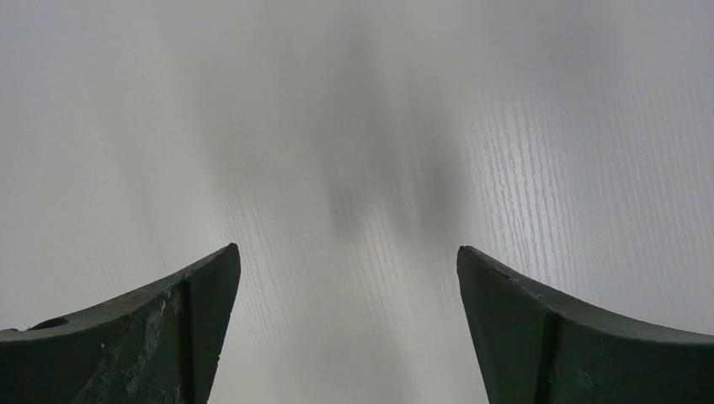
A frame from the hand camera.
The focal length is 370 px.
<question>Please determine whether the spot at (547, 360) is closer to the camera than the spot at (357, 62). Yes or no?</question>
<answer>yes</answer>
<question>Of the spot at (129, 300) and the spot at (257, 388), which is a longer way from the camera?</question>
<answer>spot at (257, 388)</answer>
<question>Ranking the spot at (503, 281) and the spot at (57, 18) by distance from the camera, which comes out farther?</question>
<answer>spot at (57, 18)</answer>
